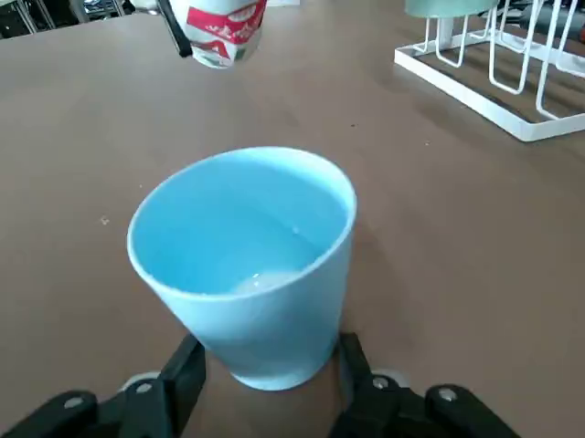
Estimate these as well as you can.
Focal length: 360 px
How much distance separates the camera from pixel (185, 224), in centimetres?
14.2 cm
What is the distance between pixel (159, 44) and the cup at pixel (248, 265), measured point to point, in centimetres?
63.4 cm
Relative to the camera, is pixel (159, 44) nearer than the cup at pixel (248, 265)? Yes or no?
no
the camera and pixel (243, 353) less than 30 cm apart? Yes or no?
yes
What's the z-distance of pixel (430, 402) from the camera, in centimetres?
10.0 cm
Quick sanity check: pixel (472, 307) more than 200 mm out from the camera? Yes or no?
no
